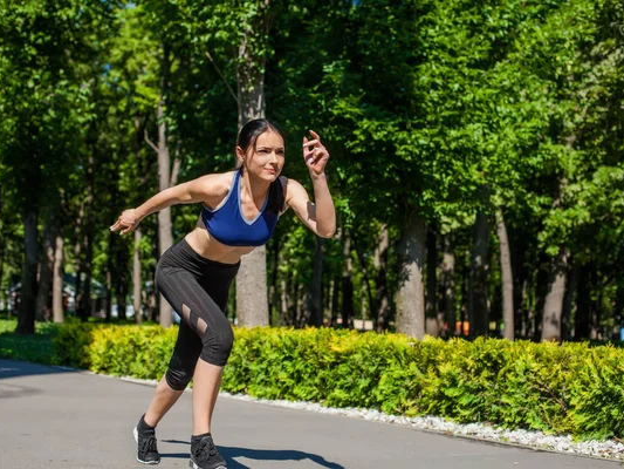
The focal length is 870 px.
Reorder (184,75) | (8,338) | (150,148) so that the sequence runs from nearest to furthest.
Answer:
1. (8,338)
2. (184,75)
3. (150,148)

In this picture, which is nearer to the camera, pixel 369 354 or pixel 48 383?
pixel 369 354

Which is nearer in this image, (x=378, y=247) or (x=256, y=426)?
(x=256, y=426)

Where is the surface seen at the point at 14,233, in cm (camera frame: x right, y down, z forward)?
(-1605, -3, 4711)

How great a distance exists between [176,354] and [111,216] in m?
34.9

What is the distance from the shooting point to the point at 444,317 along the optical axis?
34118 mm

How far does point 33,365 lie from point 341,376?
7.48 m

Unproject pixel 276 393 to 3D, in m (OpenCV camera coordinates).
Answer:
(-0.42, 1.90, 10.47)

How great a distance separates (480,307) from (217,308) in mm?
21481

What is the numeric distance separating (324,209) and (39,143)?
2141cm

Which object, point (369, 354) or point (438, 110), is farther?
point (438, 110)

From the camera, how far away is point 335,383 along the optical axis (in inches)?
383

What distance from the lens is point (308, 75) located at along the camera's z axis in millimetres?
19219

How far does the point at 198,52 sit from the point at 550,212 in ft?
38.0

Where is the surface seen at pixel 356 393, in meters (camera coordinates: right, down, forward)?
(0.48, 1.70, 9.36)

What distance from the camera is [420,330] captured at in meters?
16.3

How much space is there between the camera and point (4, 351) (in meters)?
17.3

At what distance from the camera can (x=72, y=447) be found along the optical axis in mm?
6020

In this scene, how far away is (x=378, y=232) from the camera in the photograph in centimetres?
3739

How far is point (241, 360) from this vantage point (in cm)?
1108

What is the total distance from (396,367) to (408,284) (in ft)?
24.8

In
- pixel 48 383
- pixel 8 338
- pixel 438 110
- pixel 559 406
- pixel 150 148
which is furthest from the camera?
pixel 150 148

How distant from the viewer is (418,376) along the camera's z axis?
8685 millimetres
